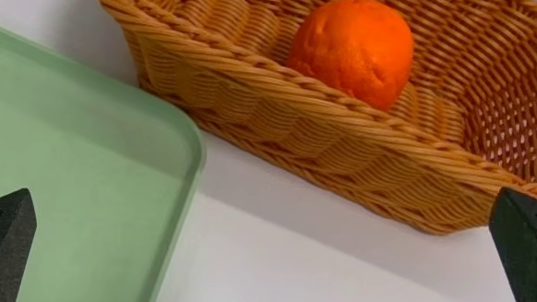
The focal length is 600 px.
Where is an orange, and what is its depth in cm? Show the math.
Location: (353, 39)
Edges: (305, 21), (410, 69)
Apparent size = √((410 − 305)² + (69 − 21)²) = 115 px
Actual size ≈ 6.6 cm
Depth = focal length × actual size ÷ apparent size = 600 × 6.6 ÷ 115 = 34.4 cm
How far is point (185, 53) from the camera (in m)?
0.277
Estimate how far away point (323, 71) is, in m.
0.337
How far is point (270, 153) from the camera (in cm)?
36.5
